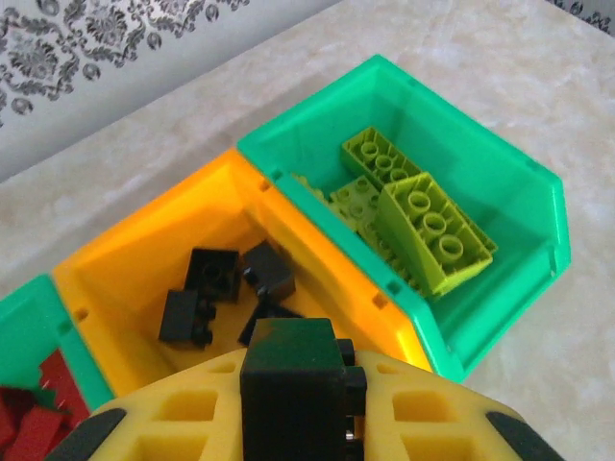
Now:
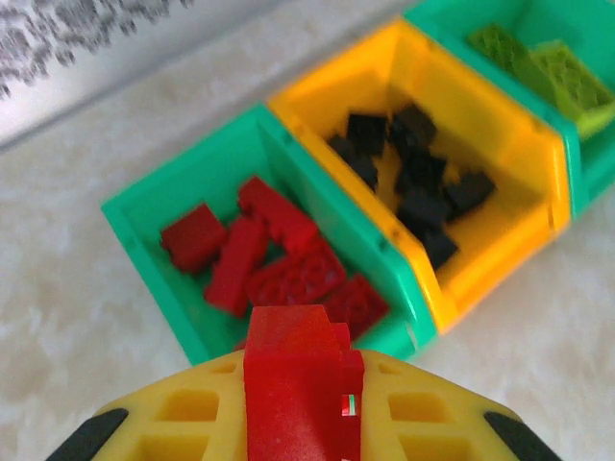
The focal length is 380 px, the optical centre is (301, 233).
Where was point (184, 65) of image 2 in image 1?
[30, 179]
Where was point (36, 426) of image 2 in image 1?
out of view
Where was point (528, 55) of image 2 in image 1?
[385, 190]
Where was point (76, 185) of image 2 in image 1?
out of view
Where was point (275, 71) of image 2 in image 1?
[132, 185]
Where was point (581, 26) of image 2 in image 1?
[453, 146]
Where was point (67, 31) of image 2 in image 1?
out of view
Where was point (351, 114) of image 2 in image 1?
[196, 252]
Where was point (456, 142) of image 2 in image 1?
[317, 287]
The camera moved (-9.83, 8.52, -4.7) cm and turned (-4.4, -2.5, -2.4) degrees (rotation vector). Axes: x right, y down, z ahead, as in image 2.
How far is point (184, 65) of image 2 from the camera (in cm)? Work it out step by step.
Match in image 1: (30, 179)
Lens distortion: small
Corrected for the turn = (30, 179) rotated by (4.4, 2.5, 2.4) degrees = (54, 140)
Shift in x = 54 − 184 = -130 px
Pixels from centre = 54 − 301 = -247 px
Depth = (focal length × move right − pixels from centre × move ahead) / shift = (380 × (-9.83) − (-247) × (-4.7)) / (-130) = (-3735.4 − 1160.9) / (-130) = -4896.3 / (-130) = 37.7 cm
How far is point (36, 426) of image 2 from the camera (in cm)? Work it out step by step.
Match in image 1: out of view, so can't triangulate
Estimated depth ≈ 25.3 cm
